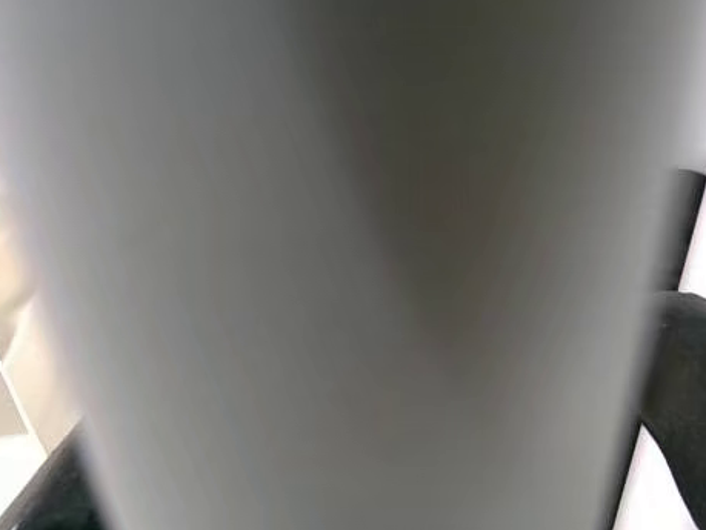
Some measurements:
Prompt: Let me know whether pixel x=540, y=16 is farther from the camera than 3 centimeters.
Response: Yes

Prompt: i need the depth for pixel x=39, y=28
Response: 6.3 centimeters

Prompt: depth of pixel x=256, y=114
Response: 6.1 centimeters

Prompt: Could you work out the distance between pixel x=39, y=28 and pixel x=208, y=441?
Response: 4.5 centimeters

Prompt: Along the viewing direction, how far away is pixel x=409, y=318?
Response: 6.5 centimeters

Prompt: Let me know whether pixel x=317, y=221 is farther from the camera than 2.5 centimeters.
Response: Yes

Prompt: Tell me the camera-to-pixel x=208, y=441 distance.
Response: 6.8 centimeters

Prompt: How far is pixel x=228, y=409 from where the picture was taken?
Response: 6.7 centimeters

